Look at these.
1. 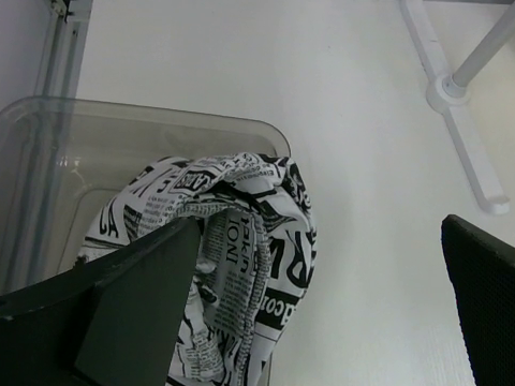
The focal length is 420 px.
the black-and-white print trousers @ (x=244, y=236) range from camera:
0.404 m.
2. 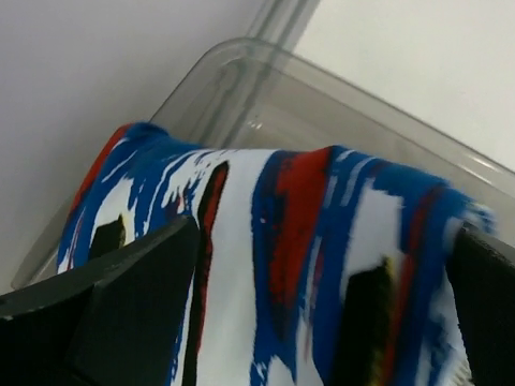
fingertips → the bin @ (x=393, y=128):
0.190 m.
